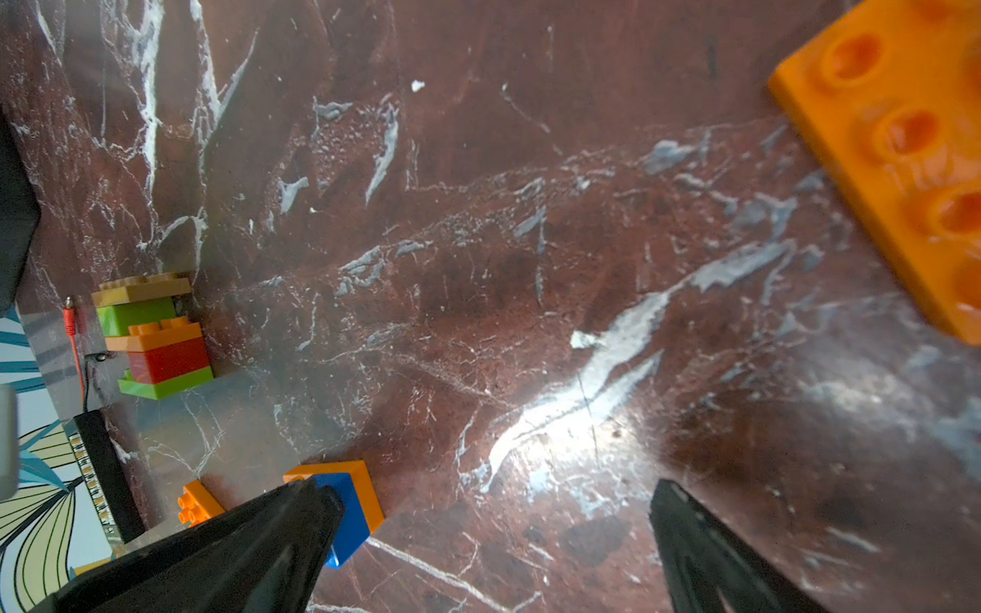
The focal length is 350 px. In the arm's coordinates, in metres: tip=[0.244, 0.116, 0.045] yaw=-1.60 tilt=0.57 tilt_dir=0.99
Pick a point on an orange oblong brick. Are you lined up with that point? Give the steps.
Orange oblong brick: at (148, 337)
Spot straight below the gripper: (533, 431)
Error right in the image ≈ -0.238 m
Error up in the image ≈ 0.007 m
Image right, in the arm's axes = (cos(yaw), sin(yaw)) = (cos(-1.60), sin(-1.60)) = (-0.029, -1.000)
Image up, in the arm's axes = (-sin(yaw), cos(yaw)) = (1.000, -0.029)
Move = error right × image right + error up × image up = -0.238 × (-0.029, -1.000) + 0.007 × (1.000, -0.029) = (0.014, 0.238) m
Target = tip + move = (0.244, 0.116) + (0.014, 0.238) = (0.258, 0.354) m
Distance to move = √(0.014² + 0.238²) = 0.238 m
Lined up (within 0.02 m)? 0.238 ≥ 0.02, so no
